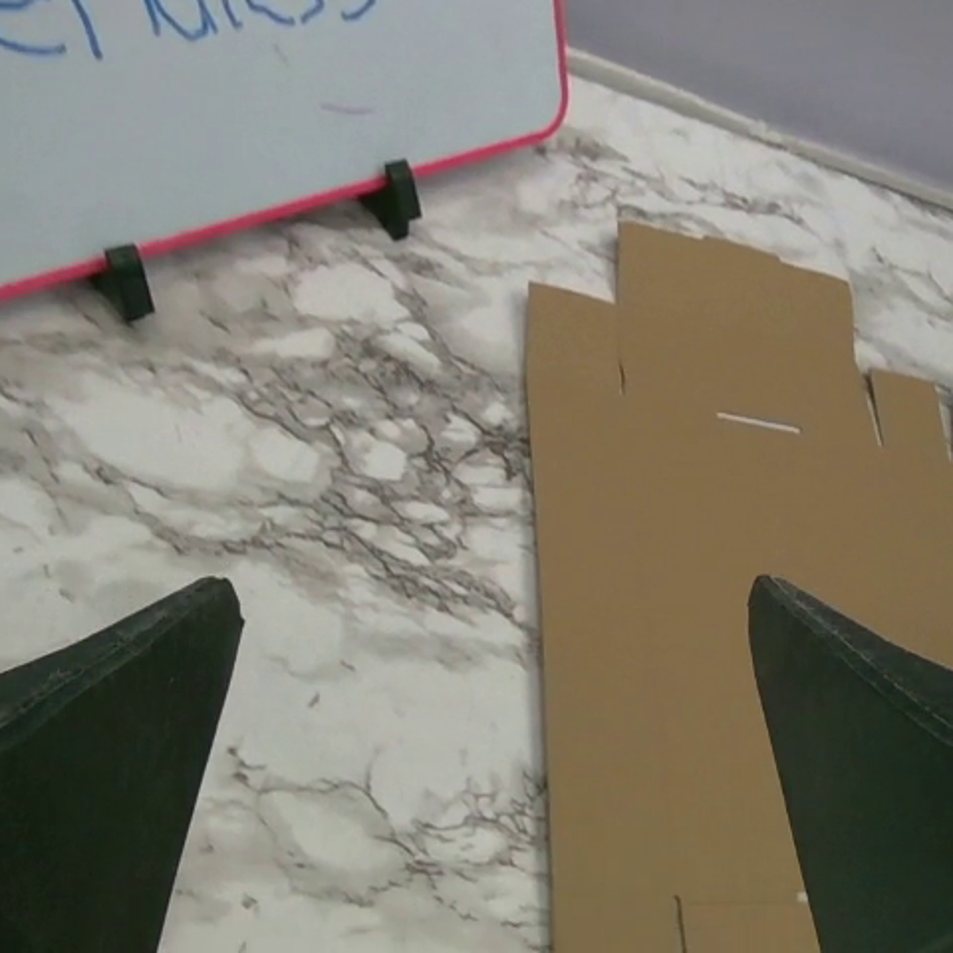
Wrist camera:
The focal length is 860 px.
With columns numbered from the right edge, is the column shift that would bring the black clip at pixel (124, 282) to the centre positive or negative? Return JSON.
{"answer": "negative"}
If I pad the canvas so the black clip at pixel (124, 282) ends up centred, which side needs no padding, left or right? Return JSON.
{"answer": "right"}
